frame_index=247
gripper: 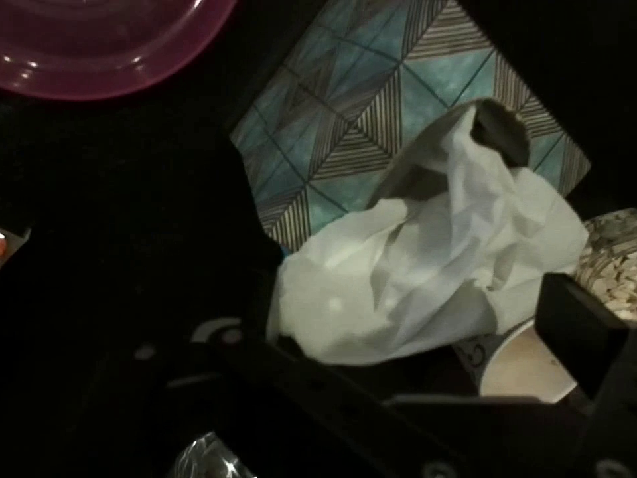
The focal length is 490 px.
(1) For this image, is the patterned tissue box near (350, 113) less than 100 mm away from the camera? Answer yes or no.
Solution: no
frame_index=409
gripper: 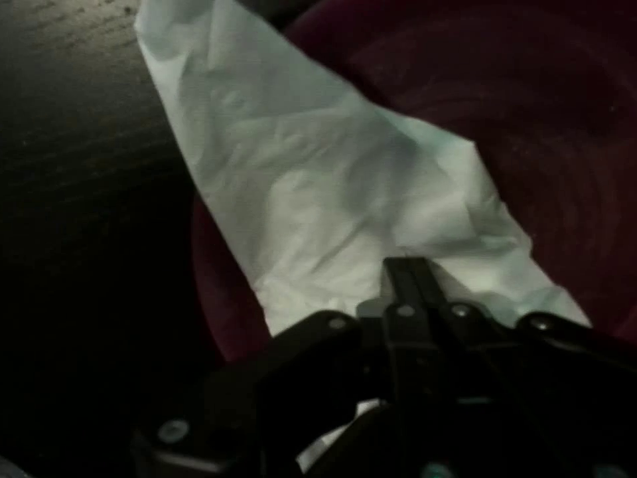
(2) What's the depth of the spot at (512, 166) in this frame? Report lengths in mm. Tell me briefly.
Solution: The camera is 170 mm from the spot at (512, 166).
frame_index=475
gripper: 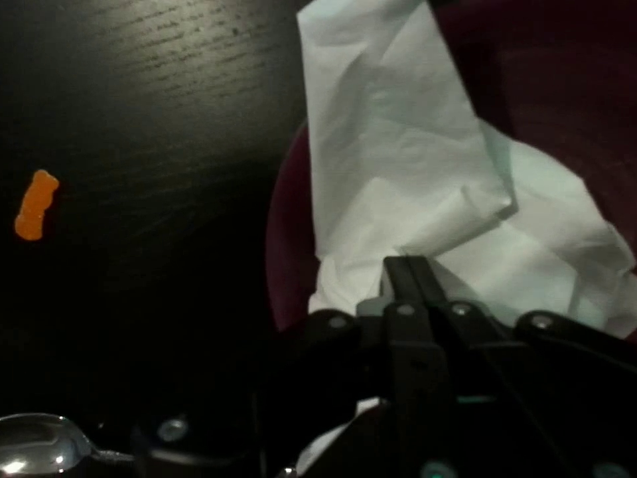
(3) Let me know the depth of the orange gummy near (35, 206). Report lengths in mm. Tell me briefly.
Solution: 222 mm.
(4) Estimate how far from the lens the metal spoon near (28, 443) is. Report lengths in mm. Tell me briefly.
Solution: It's 233 mm away.
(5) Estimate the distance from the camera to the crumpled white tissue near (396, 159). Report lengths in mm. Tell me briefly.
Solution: 168 mm from the camera.
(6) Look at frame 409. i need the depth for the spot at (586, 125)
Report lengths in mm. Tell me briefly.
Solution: That's 165 mm.
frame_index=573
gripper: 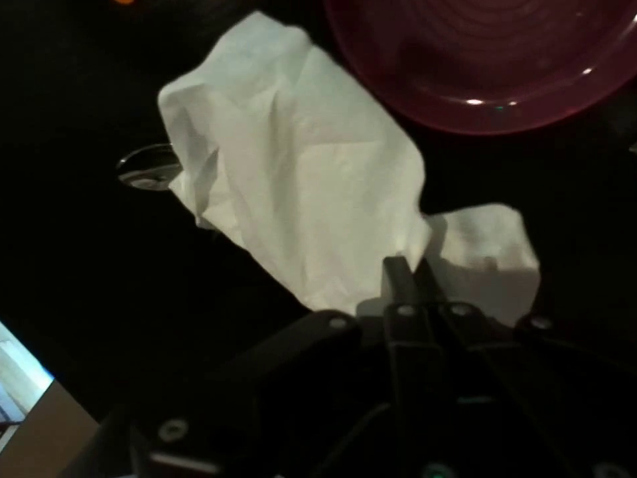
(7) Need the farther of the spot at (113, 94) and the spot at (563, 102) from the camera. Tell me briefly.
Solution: That's the spot at (113, 94).
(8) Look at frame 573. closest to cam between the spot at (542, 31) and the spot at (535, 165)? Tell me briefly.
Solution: The spot at (542, 31) is in front.
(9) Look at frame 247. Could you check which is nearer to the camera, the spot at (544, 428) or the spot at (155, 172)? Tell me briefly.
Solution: Pretty sure it's the spot at (544, 428).
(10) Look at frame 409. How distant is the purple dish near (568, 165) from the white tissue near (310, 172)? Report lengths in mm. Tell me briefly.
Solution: Around 89 mm, point to point.
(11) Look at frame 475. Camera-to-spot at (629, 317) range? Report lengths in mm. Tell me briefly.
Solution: I'd estimate 175 mm.
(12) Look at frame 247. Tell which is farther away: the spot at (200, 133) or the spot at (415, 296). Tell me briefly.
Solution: The spot at (200, 133) is the farther one.
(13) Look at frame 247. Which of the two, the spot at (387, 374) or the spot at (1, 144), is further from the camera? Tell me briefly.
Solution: The spot at (387, 374) is the farther one.
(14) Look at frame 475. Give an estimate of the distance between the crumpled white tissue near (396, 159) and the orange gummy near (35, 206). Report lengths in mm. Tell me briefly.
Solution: About 166 mm.
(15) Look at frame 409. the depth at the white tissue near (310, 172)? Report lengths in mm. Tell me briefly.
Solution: I'd estimate 166 mm.
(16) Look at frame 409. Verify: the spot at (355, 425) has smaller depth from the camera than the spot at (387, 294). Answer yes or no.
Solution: yes
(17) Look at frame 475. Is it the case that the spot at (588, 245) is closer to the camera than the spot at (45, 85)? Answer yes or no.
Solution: yes
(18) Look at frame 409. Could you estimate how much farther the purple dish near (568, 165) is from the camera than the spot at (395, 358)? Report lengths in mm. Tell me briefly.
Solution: It's 70 mm farther away.
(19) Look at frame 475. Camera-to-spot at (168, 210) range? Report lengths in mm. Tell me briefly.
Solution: Maybe 211 mm.
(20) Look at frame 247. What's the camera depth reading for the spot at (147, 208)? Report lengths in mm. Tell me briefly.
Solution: Close to 300 mm.
